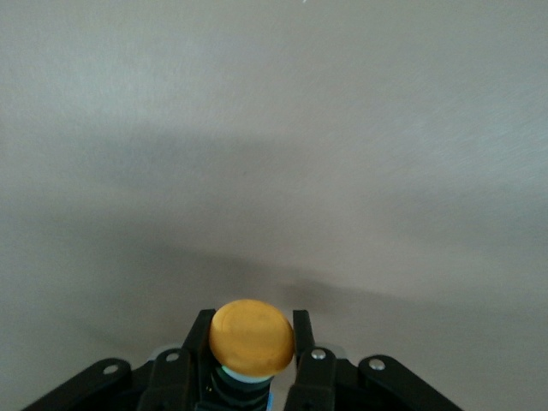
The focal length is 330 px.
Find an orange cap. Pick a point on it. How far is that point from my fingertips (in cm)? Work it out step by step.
Where the fingertips would meet: at (254, 327), depth ≈ 16.4 cm
Orange cap: at (250, 331), depth ≈ 14.0 cm
Ahead = object depth - fingertip depth = 14.0 - 16.4 = -2.4 cm
Right of the fingertips ≈ 0.0 cm
Down from the fingertips ≈ -0.7 cm
Total distance = √(ahead² + right² + down²) = √((-2.4)² + 0.0² + (-0.7)²) = 2.5 cm
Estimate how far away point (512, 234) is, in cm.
18.2
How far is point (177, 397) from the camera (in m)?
0.088
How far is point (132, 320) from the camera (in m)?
0.225
